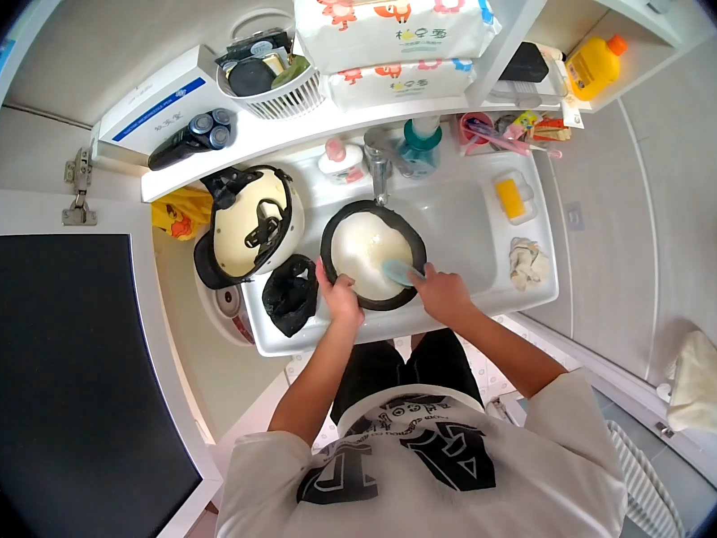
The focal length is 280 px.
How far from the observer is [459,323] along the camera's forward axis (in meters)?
0.45

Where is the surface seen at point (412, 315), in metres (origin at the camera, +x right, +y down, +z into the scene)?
(0.112, 0.097, 0.562)

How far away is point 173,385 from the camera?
34.7 cm

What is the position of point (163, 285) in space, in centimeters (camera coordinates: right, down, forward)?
(-59.8, 5.4, 69.5)

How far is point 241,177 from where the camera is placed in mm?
562

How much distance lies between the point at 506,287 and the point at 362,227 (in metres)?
0.40

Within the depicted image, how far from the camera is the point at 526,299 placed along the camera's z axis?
0.63 m

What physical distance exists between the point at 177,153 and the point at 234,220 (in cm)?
33.8

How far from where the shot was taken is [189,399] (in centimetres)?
69.9

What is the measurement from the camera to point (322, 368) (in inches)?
17.76

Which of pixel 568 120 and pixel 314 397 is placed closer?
pixel 568 120

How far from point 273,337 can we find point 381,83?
24.29 inches

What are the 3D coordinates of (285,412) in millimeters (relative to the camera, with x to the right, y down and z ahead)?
(-123, 240, 408)

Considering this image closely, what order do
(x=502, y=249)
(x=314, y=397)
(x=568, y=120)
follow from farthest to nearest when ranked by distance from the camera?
1. (x=502, y=249)
2. (x=314, y=397)
3. (x=568, y=120)

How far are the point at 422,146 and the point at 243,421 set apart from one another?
3.443 feet

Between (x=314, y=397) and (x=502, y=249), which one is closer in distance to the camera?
(x=314, y=397)

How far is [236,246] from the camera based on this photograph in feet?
2.08

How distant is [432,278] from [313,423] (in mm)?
340

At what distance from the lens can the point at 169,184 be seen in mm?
343

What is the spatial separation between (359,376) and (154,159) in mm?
691

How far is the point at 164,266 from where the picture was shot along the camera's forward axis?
702mm

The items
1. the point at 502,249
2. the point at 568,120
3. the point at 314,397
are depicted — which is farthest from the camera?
the point at 502,249
